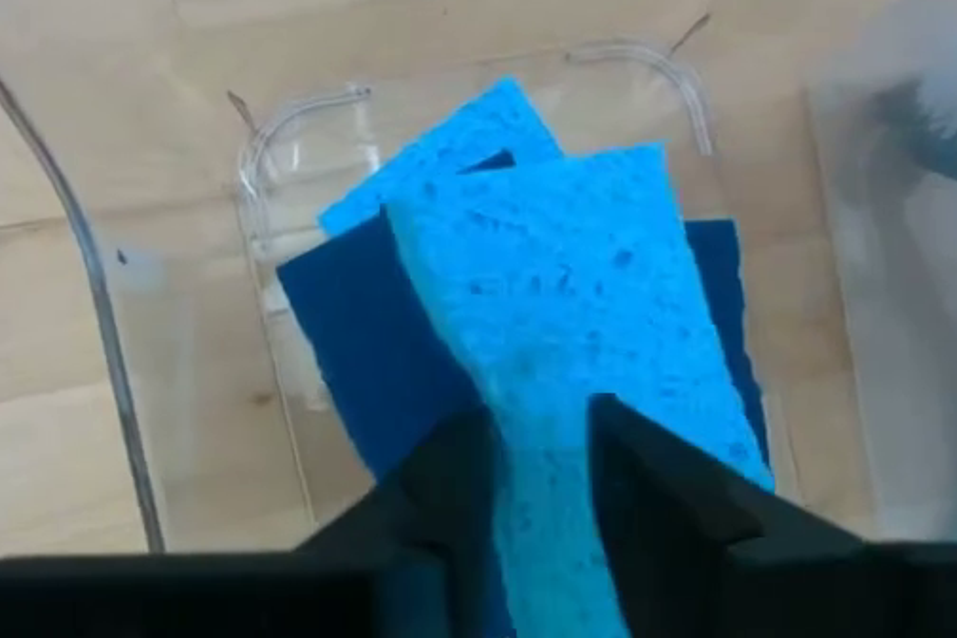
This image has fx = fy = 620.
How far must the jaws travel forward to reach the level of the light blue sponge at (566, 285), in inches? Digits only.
0.4
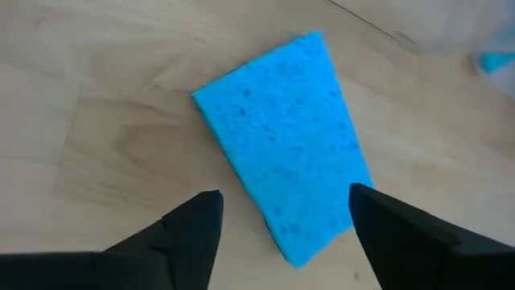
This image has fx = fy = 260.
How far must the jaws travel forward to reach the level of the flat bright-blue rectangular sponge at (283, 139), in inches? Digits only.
0.8
